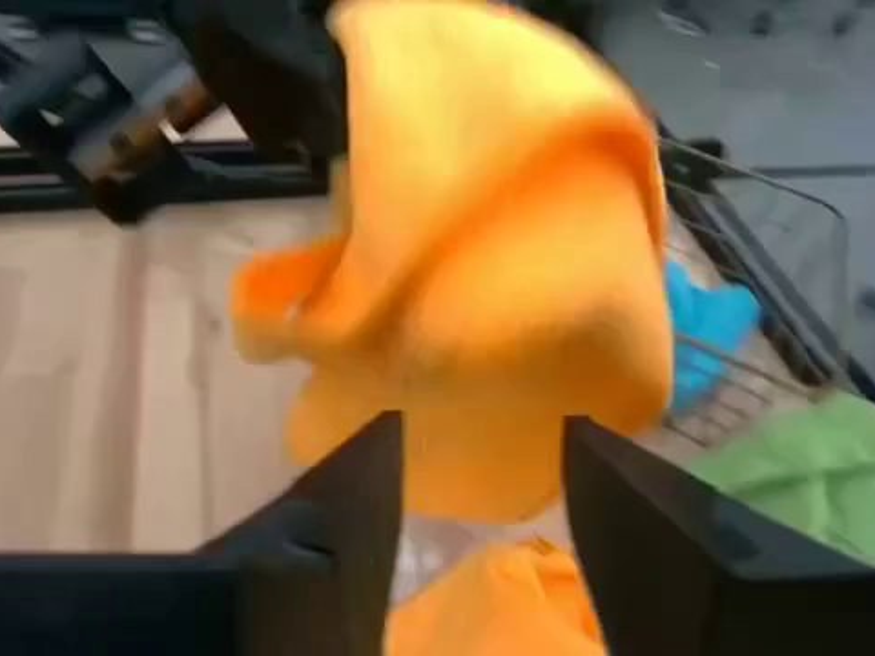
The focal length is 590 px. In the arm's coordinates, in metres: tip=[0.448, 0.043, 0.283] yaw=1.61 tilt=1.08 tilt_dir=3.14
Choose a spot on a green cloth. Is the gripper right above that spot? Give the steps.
Green cloth: at (832, 465)
Spot straight below the gripper: below the image
Gap right in the image ~ 0.270 m
Gap up in the image ~ 0.129 m
Image right, in the arm's axes = (cos(yaw), sin(yaw)) = (cos(1.61), sin(1.61)) = (-0.039, 0.999)
Image up, in the arm's axes = (-sin(yaw), cos(yaw)) = (-0.999, -0.039)
Move = gap right * image right + gap up * image up = 0.270 * (-0.039, 0.999) + 0.129 * (-0.999, -0.039) = (-0.139, 0.265) m
New position = tip + move = (0.448, 0.043) + (-0.139, 0.265) = (0.309, 0.308) m
Distance to move = sqrt((-0.139)**2 + 0.265**2) = 0.299 m
Lined up (within 0.02 m)? 0.299 >= 0.02, so no
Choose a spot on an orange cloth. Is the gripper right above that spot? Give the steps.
Orange cloth: at (507, 607)
Spot straight below the gripper: below the image
Gap right in the image ~ 0.042 m
Gap up in the image ~ 0.030 m
Image right, in the arm's axes = (cos(yaw), sin(yaw)) = (cos(1.61), sin(1.61)) = (-0.039, 0.999)
Image up, in the arm's axes = (-sin(yaw), cos(yaw)) = (-0.999, -0.039)
Move = gap right * image right + gap up * image up = 0.042 * (-0.039, 0.999) + 0.030 * (-0.999, -0.039) = (-0.032, 0.041) m
New position = tip + move = (0.448, 0.043) + (-0.032, 0.041) = (0.416, 0.084) m
Distance to move = sqrt((-0.032)**2 + 0.041**2) = 0.052 m
Lined up (within 0.02 m)? 0.052 >= 0.02, so no
